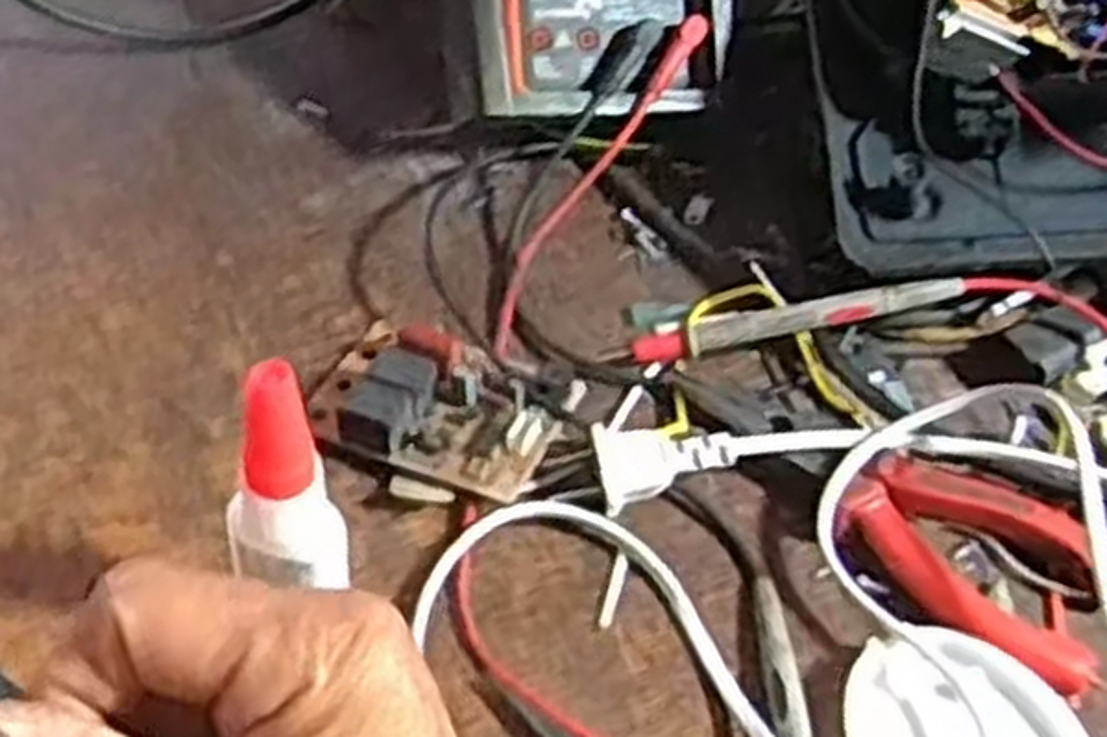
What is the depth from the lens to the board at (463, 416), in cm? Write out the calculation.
Edges: (334, 361), (574, 453)
Physical size parallel to the image plane ≈ 8.3 cm
Apparent size = sqrt((574 - 334)^2 + (453 - 361)^2) = 257 px
Focal length ≈ 1430 px
Distance = focal length * physical size / apparent size = 1430 * 8.3 / 257 = 46.2 cm
